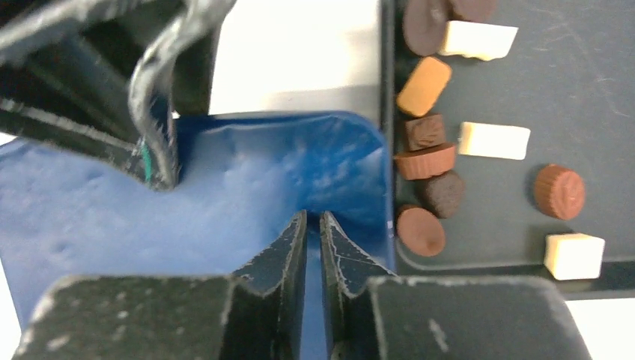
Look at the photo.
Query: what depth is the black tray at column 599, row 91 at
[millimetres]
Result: 200mm.
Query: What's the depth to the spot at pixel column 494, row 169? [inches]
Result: 8.2in.
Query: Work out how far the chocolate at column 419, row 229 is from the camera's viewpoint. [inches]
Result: 7.7in.
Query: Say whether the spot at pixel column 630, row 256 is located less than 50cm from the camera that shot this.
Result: Yes.
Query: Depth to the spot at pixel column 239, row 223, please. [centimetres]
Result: 15.0cm.
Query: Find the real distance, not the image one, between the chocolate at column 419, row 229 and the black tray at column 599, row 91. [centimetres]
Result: 14.2cm.
